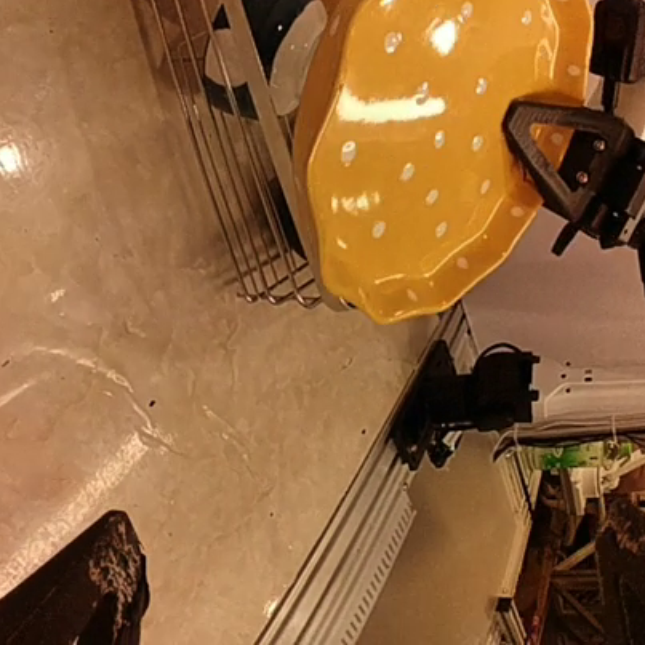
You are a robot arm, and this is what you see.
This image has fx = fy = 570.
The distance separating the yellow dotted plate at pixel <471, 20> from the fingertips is 20.0 cm.
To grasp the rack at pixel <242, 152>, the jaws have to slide left.
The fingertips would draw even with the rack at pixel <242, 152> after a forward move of 41.3 cm.
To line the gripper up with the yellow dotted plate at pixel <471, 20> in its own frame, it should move 4.6 cm to the right and 8.2 cm up.
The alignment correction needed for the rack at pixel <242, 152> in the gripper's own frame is 10.2 cm to the left and 3.9 cm down.
